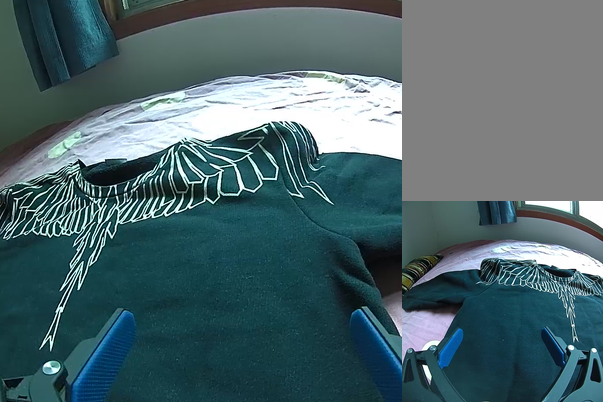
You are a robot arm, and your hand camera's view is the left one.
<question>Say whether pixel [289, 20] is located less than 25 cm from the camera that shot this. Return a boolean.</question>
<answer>False</answer>
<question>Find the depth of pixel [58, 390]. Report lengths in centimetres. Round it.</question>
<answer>6 cm</answer>
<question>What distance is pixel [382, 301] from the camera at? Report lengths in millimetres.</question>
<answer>149 mm</answer>
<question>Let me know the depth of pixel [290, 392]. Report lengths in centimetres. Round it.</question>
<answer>12 cm</answer>
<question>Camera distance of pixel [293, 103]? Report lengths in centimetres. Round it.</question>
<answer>45 cm</answer>
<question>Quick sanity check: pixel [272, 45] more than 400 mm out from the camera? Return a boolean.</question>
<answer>True</answer>
